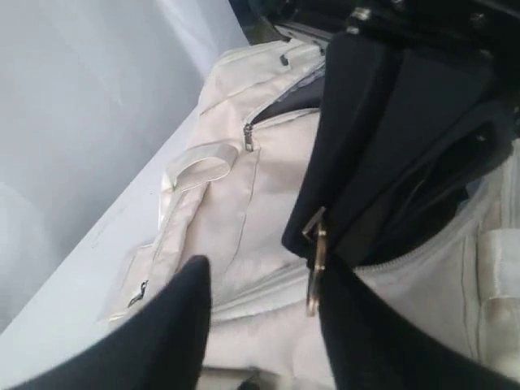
- Forward gap along the approach axis between gripper tips and the zip slider located at (248, 129)?
- approx. 34.4 cm
- Is the zip slider located at (248, 129) on the gripper's right or left side?
- left
